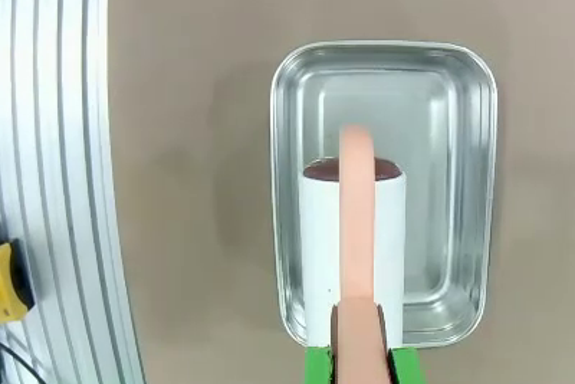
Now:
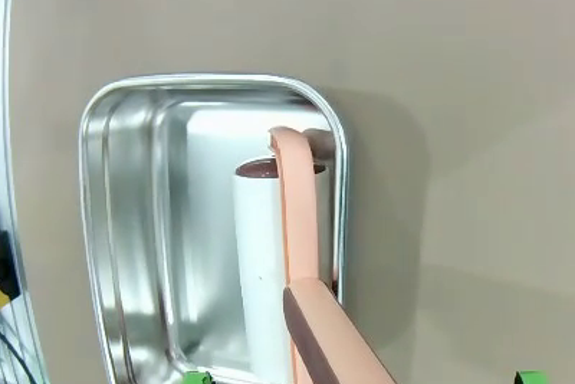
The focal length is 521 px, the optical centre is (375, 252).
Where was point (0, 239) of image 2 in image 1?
[13, 247]
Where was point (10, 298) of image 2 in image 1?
[28, 308]
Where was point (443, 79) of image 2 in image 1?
[512, 53]
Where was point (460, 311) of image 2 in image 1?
[530, 213]
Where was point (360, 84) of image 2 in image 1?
hidden
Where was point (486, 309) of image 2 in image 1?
[546, 210]
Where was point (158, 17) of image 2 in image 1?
[288, 3]
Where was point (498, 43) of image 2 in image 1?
[544, 30]
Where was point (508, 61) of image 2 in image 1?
[550, 41]
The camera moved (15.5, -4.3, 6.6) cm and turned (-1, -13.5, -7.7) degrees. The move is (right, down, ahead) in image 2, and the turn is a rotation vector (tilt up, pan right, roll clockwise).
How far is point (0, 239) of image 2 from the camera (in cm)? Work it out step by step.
Match in image 1: (13, 247)
Lens distortion: too large to triangulate
Depth by eye: about 47.7 cm
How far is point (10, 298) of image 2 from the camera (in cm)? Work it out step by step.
Match in image 1: (28, 308)
Lens distortion: too large to triangulate
Depth by eye: about 48.9 cm
